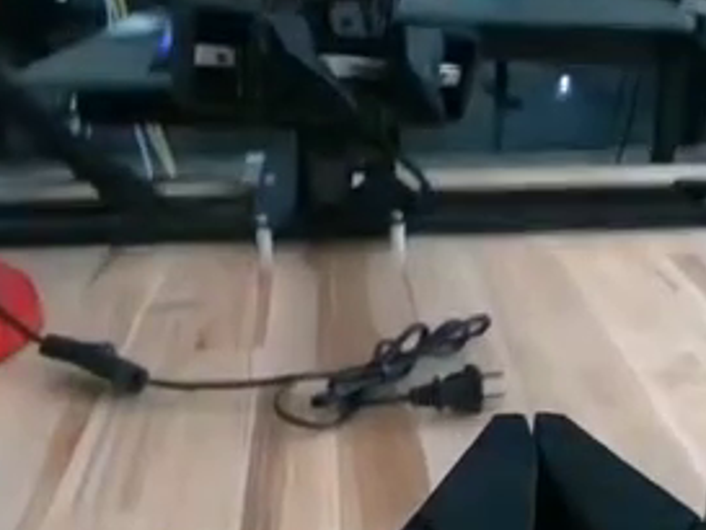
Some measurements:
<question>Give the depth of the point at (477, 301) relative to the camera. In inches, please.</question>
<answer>Roughly 22.8 inches</answer>
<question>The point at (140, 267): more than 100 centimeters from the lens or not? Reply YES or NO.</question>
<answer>NO</answer>
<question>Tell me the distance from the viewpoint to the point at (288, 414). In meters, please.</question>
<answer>Roughly 0.457 meters</answer>
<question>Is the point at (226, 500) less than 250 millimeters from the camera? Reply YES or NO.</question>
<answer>NO</answer>
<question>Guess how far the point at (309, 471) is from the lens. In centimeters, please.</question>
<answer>Roughly 41.3 centimeters</answer>
